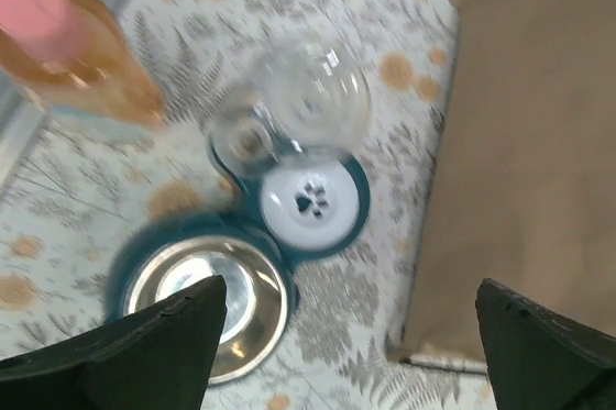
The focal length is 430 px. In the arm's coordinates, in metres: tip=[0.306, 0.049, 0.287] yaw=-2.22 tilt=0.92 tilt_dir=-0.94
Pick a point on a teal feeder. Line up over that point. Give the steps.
Teal feeder: at (133, 264)
Where the gripper would land: (257, 252)
Error right in the image ≈ -0.091 m
Error up in the image ≈ -0.008 m
Image right, in the arm's axes = (cos(yaw), sin(yaw)) = (cos(-2.22), sin(-2.22)) = (-0.605, -0.797)
Image up, in the arm's axes = (-sin(yaw), cos(yaw)) = (0.797, -0.605)
Move = error right * image right + error up * image up = -0.091 * (-0.605, -0.797) + (-0.008) * (0.797, -0.605) = (0.049, 0.077) m
New position = tip + move = (0.306, 0.049) + (0.049, 0.077) = (0.355, 0.126) m
Distance to move = sqrt(0.049^2 + 0.077^2) = 0.091 m
Lined up already (within 0.02 m)? 0.091 >= 0.02, so no
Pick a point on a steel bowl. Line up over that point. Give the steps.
Steel bowl: at (244, 305)
Where the gripper would land: (257, 252)
Error right in the image ≈ -0.006 m
Error up in the image ≈ -0.047 m
Image right, in the arm's axes = (cos(yaw), sin(yaw)) = (cos(-2.22), sin(-2.22)) = (-0.605, -0.797)
Image up, in the arm's axes = (-sin(yaw), cos(yaw)) = (0.797, -0.605)
Move = error right * image right + error up * image up = -0.006 * (-0.605, -0.797) + (-0.047) * (0.797, -0.605) = (-0.034, 0.033) m
New position = tip + move = (0.306, 0.049) + (-0.034, 0.033) = (0.272, 0.082) m
Distance to move = sqrt((-0.034)^2 + 0.033^2) = 0.047 m
Lined up already (within 0.02 m)? 0.047 >= 0.02, so no
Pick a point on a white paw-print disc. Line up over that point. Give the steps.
White paw-print disc: at (314, 199)
Where the gripper would land: (257, 252)
Error right in the image ≈ 0.060 m
Error up in the image ≈ 0.049 m
Image right, in the arm's axes = (cos(yaw), sin(yaw)) = (cos(-2.22), sin(-2.22)) = (-0.605, -0.797)
Image up, in the arm's axes = (-sin(yaw), cos(yaw)) = (0.797, -0.605)
Move = error right * image right + error up * image up = 0.060 * (-0.605, -0.797) + 0.049 * (0.797, -0.605) = (0.003, -0.077) m
New position = tip + move = (0.306, 0.049) + (0.003, -0.077) = (0.309, -0.028) m
Distance to move = sqrt(0.003^2 + (-0.077)^2) = 0.077 m
Lined up already (within 0.02 m)? 0.077 >= 0.02, so no
